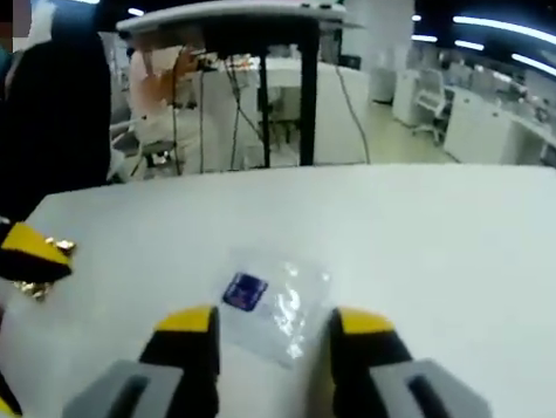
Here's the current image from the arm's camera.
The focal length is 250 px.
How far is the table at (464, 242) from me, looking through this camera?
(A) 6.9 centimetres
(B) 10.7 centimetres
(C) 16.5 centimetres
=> (C)
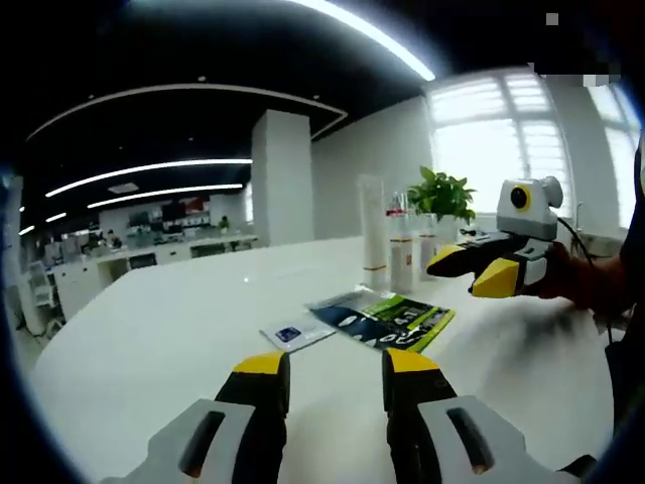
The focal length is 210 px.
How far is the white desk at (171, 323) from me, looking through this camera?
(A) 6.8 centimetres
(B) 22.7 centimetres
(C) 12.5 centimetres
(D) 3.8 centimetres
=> (B)
